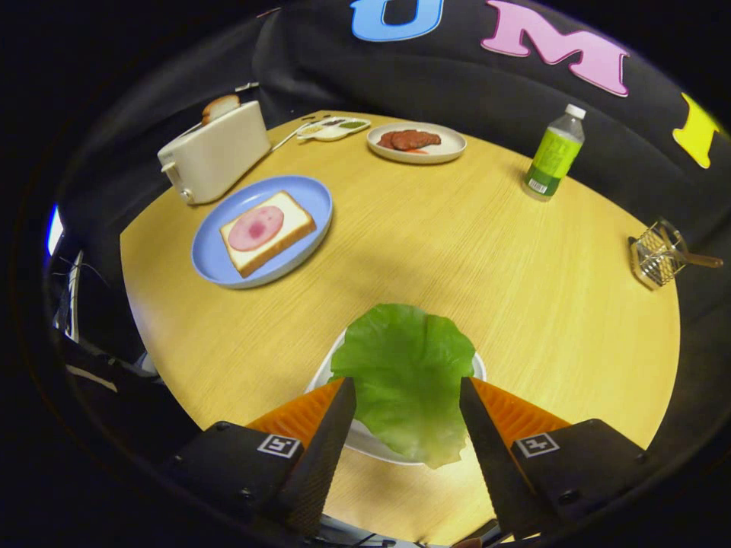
**Question:** I'm checking: the round wooden tabletop at (452, 251) further than 40 cm from the camera? Answer yes or no.
**Answer:** No.

**Question:** the depth at the blue plate at (224, 262)? Reply in plain English.
**Answer:** I'd say 28.4 cm.

**Question:** From the camera's point of view, is pixel (518, 180) or pixel (300, 221) farther away? Reply in plain English.
**Answer:** Pixel (518, 180), by depth.

**Question:** Looking at this photo, what's the depth of pixel (457, 265)? Reply in plain English.
**Answer:** Maybe 27.0 cm.

**Question:** Between the blue plate at (224, 262) and the round wooden tabletop at (452, 251), what's the distance? Reply in plain English.
**Answer:** Somewhere around 28.6 cm.

**Question:** Estimate how far from the lens pixel (476, 116) is. Reply in plain English.
**Answer:** Depth: 46.9 cm.

**Question:** Looking at this photo, what's the depth of pixel (248, 171)? Reply in plain English.
**Answer:** I'd say 45.4 cm.

**Question:** What distance separates pixel (262, 303) from the camera? Reply in plain English.
**Answer:** The camera is 26.5 cm from pixel (262, 303).

